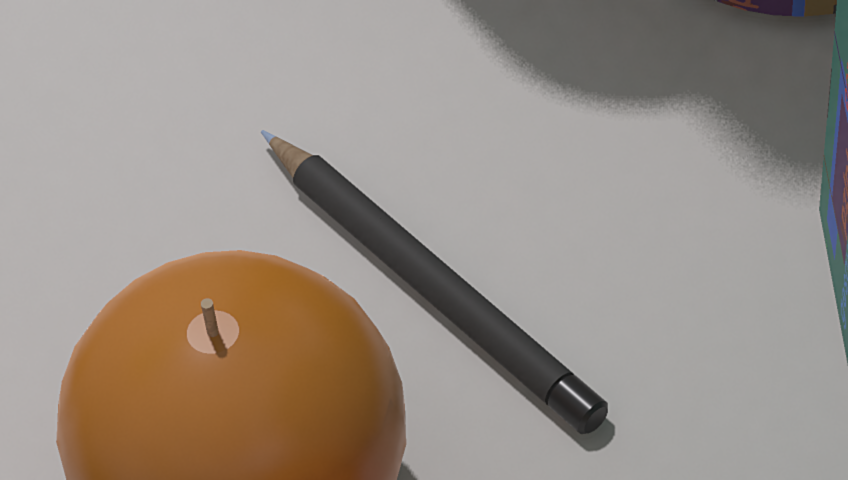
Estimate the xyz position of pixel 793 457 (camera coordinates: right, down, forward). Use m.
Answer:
(0.084, 0.049, 0.632)

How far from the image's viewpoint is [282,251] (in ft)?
2.216

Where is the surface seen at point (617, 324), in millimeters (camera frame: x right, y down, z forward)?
(46, 20, 657)

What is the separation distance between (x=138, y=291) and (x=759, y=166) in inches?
6.77

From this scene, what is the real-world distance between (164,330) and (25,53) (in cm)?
16.3

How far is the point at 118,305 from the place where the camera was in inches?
23.30

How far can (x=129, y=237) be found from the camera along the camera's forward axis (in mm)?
681

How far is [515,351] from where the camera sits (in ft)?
2.108

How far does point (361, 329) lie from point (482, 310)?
2.53 inches

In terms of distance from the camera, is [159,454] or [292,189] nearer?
[159,454]

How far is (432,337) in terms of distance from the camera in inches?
25.89

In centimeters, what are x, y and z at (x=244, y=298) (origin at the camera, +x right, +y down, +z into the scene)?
(-3.8, 1.2, 58.3)

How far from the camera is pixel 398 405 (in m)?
0.595

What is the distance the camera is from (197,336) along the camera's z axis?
0.576 metres

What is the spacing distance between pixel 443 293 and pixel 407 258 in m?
0.013

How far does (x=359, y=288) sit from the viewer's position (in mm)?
667

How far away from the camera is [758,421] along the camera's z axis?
63.8 cm

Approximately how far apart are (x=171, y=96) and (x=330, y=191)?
0.059 metres

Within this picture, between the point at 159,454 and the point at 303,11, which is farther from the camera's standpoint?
the point at 303,11

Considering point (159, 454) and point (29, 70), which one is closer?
point (159, 454)
